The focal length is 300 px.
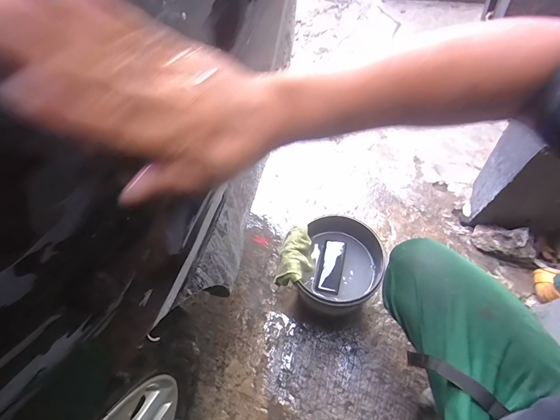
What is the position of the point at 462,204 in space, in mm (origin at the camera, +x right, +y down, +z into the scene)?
(657, -20, 1087)

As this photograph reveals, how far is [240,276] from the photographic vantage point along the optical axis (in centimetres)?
95.3

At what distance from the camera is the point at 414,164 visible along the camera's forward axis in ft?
3.950

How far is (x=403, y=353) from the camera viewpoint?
81.0 cm

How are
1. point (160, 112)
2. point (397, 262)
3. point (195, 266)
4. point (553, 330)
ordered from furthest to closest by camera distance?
point (553, 330) > point (397, 262) > point (195, 266) > point (160, 112)

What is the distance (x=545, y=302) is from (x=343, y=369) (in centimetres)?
53.8

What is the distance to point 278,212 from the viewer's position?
1066mm

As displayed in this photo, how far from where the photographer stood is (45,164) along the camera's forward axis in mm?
153

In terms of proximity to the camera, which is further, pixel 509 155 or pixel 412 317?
pixel 509 155

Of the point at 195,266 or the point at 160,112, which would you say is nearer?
the point at 160,112

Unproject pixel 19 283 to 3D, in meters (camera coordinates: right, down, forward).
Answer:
(-0.132, 0.037, 0.153)

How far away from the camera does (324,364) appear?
32.13 inches

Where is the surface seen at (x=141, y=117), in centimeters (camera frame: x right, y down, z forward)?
(-7.7, -5.1, 16.7)

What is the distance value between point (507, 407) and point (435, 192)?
830 mm

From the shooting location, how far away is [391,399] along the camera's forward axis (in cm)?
76.0

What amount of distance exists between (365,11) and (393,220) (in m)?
1.823

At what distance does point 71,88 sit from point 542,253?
1.240m

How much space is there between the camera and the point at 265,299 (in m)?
0.916

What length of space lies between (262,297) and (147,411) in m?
0.432

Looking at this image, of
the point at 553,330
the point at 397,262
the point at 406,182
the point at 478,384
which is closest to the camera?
the point at 478,384

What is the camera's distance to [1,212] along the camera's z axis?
0.464ft

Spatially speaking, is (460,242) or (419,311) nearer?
(419,311)

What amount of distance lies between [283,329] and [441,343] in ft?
1.548
